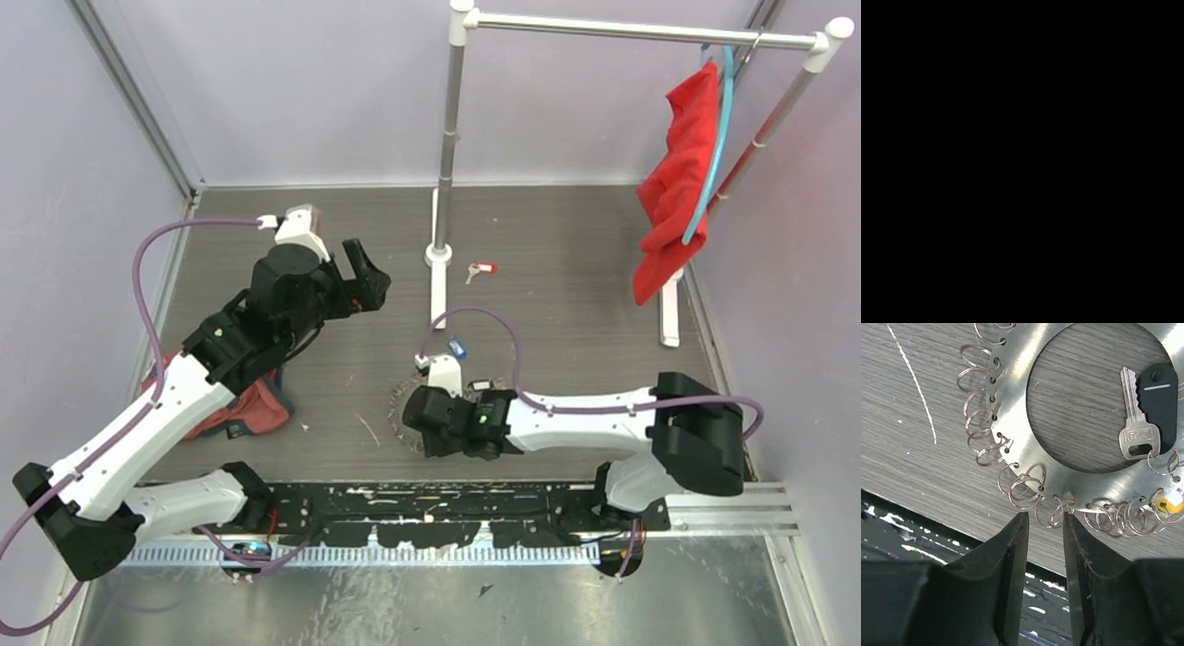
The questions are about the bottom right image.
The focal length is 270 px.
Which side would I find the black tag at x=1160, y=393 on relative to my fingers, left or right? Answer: Right for the black tag at x=1160, y=393.
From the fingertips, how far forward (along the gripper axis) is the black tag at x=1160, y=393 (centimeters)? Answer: Still 5.2 centimeters.
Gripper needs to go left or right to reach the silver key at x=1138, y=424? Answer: Right, that's it.
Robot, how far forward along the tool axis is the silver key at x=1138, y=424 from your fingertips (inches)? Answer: About 1.8 inches along the axis.
